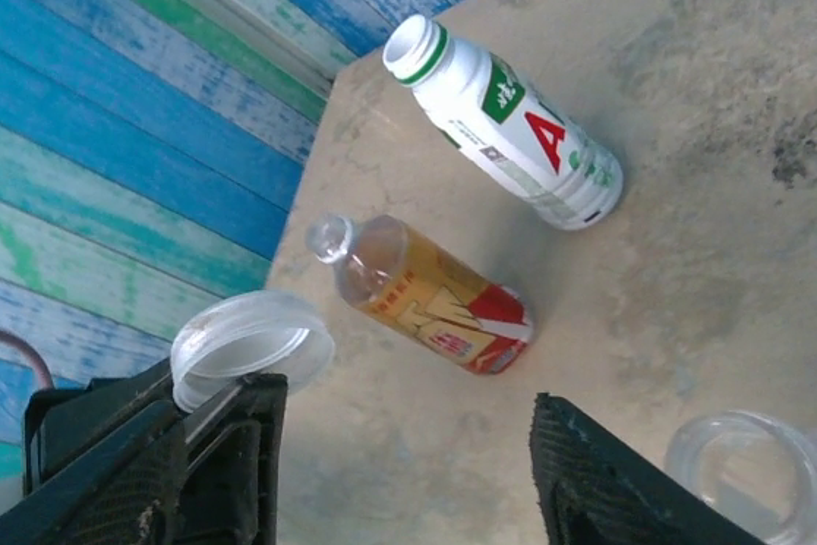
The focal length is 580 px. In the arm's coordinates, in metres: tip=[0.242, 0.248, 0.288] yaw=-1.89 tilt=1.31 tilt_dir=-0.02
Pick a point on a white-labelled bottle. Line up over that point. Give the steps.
White-labelled bottle: pixel (539, 156)
Where the gripper would land: below the picture
Error right in the picture ≈ -0.040 m
Error up in the picture ≈ 0.238 m
Picture right, in the arm's axes = (cos(yaw), sin(yaw)) = (cos(-1.89), sin(-1.89)) = (-0.314, -0.949)
Picture up, in the arm's axes = (-sin(yaw), cos(yaw)) = (0.949, -0.314)
Move = error right * picture right + error up * picture up = -0.040 * (-0.314, -0.949) + 0.238 * (0.949, -0.314) = (0.238, -0.037) m
Target = tip + move = (0.242, 0.248) + (0.238, -0.037) = (0.480, 0.211) m
Distance to move = sqrt(0.238^2 + (-0.037)^2) = 0.241 m
Lined up already (within 0.02 m)? 0.241 >= 0.02, so no
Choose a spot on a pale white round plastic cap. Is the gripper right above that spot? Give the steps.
Pale white round plastic cap: pixel (258, 331)
Where the gripper would land: below the picture
Error right in the picture ≈ -0.037 m
Error up in the picture ≈ 0.035 m
Picture right, in the arm's axes = (cos(yaw), sin(yaw)) = (cos(-1.89), sin(-1.89)) = (-0.314, -0.949)
Picture up, in the arm's axes = (-sin(yaw), cos(yaw)) = (0.949, -0.314)
Move = error right * picture right + error up * picture up = -0.037 * (-0.314, -0.949) + 0.035 * (0.949, -0.314) = (0.045, 0.024) m
Target = tip + move = (0.242, 0.248) + (0.045, 0.024) = (0.287, 0.272) m
Distance to move = sqrt(0.045^2 + 0.024^2) = 0.051 m
Lined up (within 0.02 m)? 0.051 >= 0.02, so no
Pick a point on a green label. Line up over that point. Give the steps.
Green label: pixel (505, 91)
Where the gripper would land: below the picture
Error right in the picture ≈ -0.028 m
Error up in the picture ≈ 0.250 m
Picture right, in the arm's axes = (cos(yaw), sin(yaw)) = (cos(-1.89), sin(-1.89)) = (-0.314, -0.949)
Picture up, in the arm's axes = (-sin(yaw), cos(yaw)) = (0.949, -0.314)
Move = error right * picture right + error up * picture up = -0.028 * (-0.314, -0.949) + 0.250 * (0.949, -0.314) = (0.246, -0.052) m
Target = tip + move = (0.242, 0.248) + (0.246, -0.052) = (0.488, 0.196) m
Distance to move = sqrt(0.246^2 + (-0.052)^2) = 0.251 m
Lined up already (within 0.02 m)? 0.251 >= 0.02, so no
